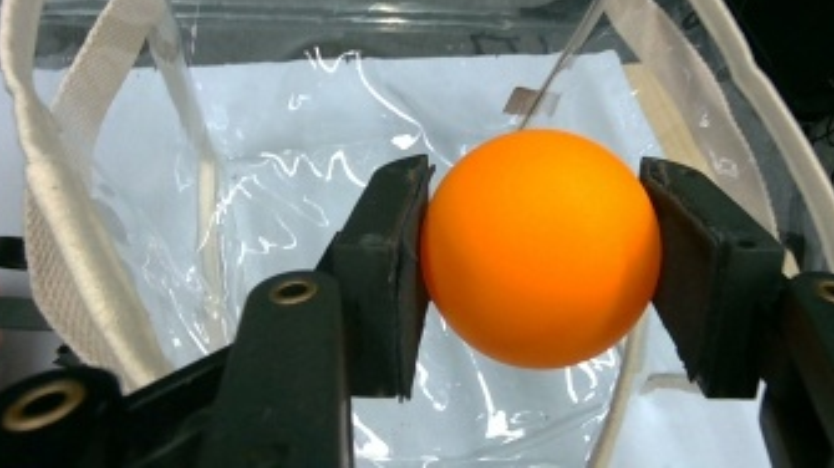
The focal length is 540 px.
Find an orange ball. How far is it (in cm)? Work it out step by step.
Pixel: (538, 235)
Edges: (457, 332), (624, 165)
Apparent size = sqrt((624 - 457)^2 + (332 - 165)^2) = 236 px
Real size ≈ 4.0 cm
Distance = focal length * real size / apparent size = 540 * 4.0 / 236 = 9.2 cm
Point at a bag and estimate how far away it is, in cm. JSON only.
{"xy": [349, 23], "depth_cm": 32.9}
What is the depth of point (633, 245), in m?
0.087
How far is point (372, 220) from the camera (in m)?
0.081
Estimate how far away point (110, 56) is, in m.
0.178
